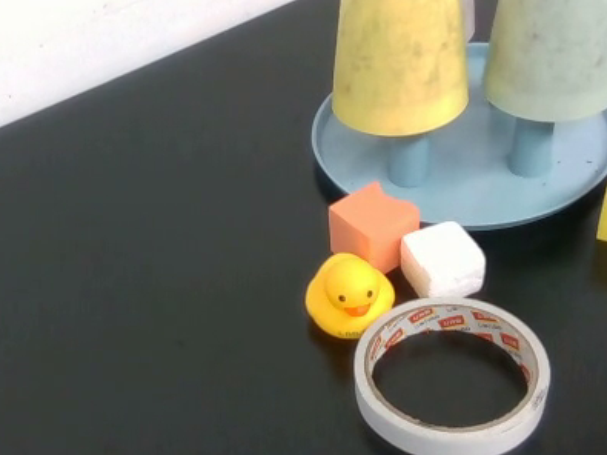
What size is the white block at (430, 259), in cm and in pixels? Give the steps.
Real span ≈ 4.3 cm
Edge pixels: (401, 261), (484, 257)
Apparent span = √((484 − 401)² + (261 − 257)²) = 83 px
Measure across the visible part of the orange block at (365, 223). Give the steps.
Real span ≈ 4.4 cm
Edge pixels: (332, 205), (400, 242)
Apparent span = √((400 − 332)² + (242 − 205)²) = 77 px
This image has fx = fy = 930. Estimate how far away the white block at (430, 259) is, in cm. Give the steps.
Distance = focal length × real span / apparent span = 930 × 4.3 / 83 = 48.2 cm
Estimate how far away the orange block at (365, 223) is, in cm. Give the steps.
Distance = focal length × real span / apparent span = 930 × 4.4 / 77 = 53.1 cm
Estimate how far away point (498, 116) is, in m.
0.611
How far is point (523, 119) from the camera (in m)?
0.551
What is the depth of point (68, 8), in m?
0.684
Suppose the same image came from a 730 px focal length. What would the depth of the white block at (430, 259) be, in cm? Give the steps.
Distance = focal length × real span / apparent span = 730 × 4.3 / 83 = 37.8 cm
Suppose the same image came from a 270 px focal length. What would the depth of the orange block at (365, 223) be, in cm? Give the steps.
Distance = focal length × real span / apparent span = 270 × 4.4 / 77 = 15.4 cm
